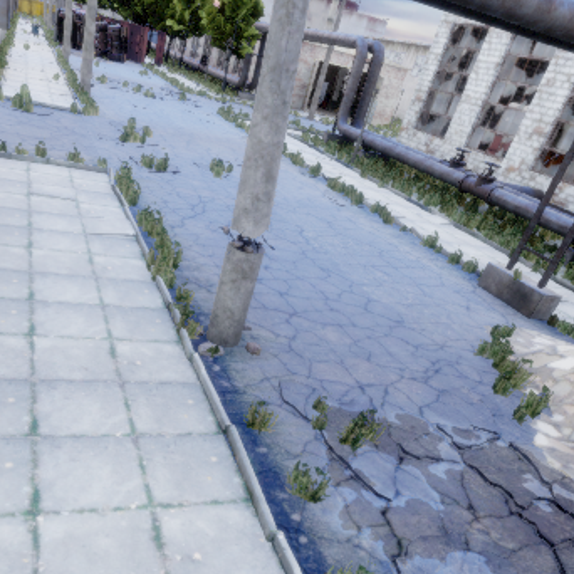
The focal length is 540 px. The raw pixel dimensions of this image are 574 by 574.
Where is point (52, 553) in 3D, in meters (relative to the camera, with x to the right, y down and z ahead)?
(-1.82, 2.07, 3.72)

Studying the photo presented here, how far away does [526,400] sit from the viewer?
8351 mm

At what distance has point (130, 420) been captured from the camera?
549 cm

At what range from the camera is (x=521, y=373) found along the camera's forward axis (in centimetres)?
890

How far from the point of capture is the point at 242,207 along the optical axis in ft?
23.3

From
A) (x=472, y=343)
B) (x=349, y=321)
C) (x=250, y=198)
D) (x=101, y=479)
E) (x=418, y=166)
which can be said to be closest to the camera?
(x=101, y=479)

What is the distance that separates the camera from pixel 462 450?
6.89 metres

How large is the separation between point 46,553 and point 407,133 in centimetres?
3328

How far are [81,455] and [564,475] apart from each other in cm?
586

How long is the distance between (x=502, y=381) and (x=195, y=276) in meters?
5.32

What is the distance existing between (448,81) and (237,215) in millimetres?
30556

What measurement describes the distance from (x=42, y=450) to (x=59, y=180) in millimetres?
9780

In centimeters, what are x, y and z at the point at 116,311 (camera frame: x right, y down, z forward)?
(-252, 37, 769)

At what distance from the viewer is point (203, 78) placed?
55.4 metres

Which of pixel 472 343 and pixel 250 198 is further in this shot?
pixel 472 343

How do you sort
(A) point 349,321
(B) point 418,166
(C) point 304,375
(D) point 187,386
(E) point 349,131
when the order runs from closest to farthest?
(D) point 187,386, (C) point 304,375, (A) point 349,321, (B) point 418,166, (E) point 349,131

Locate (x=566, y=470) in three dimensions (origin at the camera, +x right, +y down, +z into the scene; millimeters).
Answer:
(3487, 2368, 7046)

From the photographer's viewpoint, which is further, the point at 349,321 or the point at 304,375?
the point at 349,321

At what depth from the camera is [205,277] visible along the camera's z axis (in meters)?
9.82

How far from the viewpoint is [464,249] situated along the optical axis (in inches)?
686

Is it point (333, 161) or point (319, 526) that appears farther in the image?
point (333, 161)

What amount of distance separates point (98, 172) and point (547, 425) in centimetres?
1205

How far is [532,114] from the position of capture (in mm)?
26673
